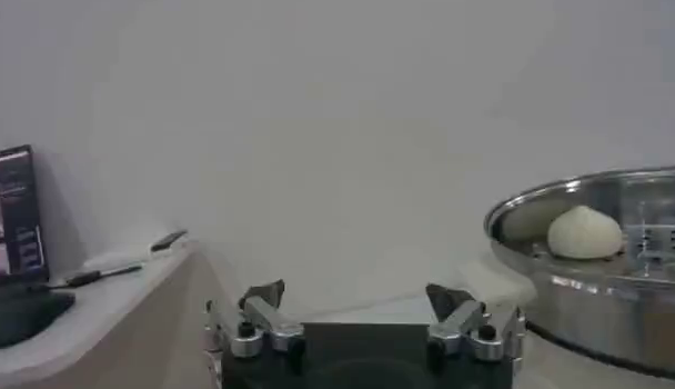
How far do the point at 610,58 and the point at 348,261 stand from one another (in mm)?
567

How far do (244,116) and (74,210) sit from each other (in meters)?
0.386

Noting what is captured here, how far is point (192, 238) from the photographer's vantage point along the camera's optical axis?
71.3cm

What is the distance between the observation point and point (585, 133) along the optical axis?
0.627 meters

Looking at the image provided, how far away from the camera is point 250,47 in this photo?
635mm

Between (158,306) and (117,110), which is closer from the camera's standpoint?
(117,110)

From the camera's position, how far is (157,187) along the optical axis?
694 mm

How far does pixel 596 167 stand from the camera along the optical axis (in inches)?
25.09

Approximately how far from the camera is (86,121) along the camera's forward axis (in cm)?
67.0

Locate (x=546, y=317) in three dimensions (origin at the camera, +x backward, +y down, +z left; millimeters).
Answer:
(-302, 102, -175)

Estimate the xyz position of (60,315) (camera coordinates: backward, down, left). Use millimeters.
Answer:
(-482, 160, 368)

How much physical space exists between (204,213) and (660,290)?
660 mm

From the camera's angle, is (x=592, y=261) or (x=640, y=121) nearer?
(x=592, y=261)

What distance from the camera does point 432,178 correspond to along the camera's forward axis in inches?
26.33

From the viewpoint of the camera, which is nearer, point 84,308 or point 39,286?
point 84,308

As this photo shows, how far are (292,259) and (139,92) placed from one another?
1.361 feet

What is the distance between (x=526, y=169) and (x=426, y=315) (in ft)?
1.030

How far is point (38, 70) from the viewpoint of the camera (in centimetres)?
65.2

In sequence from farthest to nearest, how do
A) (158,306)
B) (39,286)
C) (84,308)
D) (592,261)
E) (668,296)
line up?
1. (158,306)
2. (39,286)
3. (84,308)
4. (592,261)
5. (668,296)

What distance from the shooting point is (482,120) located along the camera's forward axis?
0.638m

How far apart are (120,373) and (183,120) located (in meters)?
0.571

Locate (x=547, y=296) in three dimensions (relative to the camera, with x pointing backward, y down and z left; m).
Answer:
(-0.295, 0.083, -0.171)

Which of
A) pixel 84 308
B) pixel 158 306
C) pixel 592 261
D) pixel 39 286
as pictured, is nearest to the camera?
pixel 592 261
